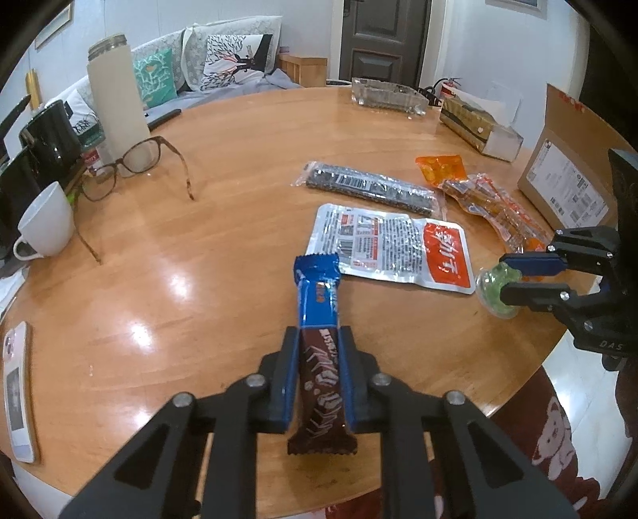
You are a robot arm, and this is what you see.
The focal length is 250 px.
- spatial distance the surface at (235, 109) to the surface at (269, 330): 18.0 inches
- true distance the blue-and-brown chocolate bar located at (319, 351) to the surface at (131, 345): 4.9 inches
